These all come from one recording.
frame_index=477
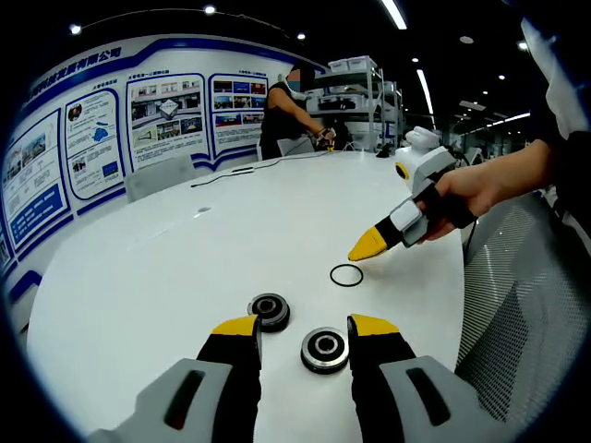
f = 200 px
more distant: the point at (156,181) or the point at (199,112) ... the point at (199,112)
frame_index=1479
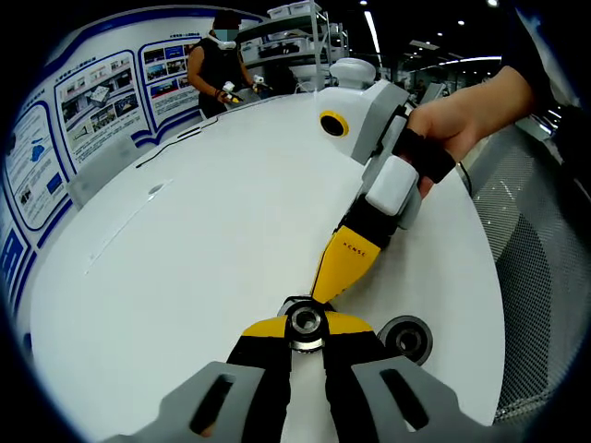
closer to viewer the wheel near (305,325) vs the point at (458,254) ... the wheel near (305,325)
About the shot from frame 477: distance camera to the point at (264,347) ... 15.8 centimetres
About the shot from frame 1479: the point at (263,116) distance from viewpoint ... 70.7 centimetres
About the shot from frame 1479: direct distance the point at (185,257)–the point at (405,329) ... 22.3 centimetres
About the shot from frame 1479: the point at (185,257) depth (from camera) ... 19.2 centimetres
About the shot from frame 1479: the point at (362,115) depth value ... 12.2 centimetres
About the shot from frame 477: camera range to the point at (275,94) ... 126.0 centimetres
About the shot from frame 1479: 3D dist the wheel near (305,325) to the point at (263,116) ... 79.7 centimetres
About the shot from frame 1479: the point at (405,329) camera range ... 10.3 centimetres
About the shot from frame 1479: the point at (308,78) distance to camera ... 192.9 centimetres
